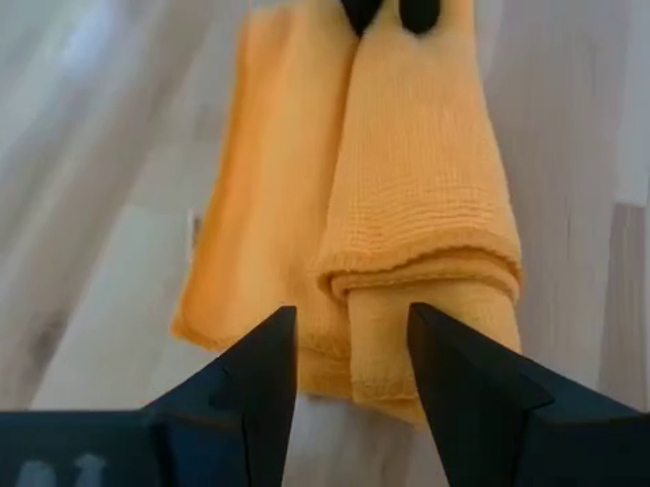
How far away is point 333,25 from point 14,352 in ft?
0.600

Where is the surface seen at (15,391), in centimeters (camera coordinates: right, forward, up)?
(-11.7, 15.9, -5.6)

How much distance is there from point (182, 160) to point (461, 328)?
14.1 centimetres

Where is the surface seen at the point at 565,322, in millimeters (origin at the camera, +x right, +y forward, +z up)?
(70, 129, -23)

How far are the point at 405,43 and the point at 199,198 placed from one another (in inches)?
3.79

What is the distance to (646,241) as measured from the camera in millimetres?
133

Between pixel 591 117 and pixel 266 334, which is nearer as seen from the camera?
pixel 266 334

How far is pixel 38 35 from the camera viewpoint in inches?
9.72

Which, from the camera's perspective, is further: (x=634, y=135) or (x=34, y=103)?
(x=34, y=103)

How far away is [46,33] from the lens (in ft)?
0.808

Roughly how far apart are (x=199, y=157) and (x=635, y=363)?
0.166 m

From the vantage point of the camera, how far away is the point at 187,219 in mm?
172

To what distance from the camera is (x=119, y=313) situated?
16.3 cm

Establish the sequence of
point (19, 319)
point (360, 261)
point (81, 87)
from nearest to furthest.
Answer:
point (360, 261)
point (19, 319)
point (81, 87)

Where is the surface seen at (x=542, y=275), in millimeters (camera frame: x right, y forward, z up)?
(66, 136, -10)

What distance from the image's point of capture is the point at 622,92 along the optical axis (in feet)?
0.503

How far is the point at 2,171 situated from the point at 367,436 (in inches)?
8.29

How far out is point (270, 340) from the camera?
0.083 metres

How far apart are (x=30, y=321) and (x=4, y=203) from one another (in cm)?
6.6

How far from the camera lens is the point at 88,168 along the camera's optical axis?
0.642 ft

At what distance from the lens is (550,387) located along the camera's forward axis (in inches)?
2.55

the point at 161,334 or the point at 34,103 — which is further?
the point at 34,103

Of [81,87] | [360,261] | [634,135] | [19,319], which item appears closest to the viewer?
[360,261]

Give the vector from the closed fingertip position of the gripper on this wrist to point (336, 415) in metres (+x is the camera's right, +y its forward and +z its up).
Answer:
(-0.003, 0.023, -0.032)

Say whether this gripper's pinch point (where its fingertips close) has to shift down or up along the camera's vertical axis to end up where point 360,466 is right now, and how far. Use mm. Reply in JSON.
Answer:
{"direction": "down", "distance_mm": 44}

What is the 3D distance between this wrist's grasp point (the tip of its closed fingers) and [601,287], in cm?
7.8

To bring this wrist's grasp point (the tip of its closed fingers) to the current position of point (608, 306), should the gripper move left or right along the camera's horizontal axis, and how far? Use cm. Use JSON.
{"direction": "right", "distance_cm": 7.6}
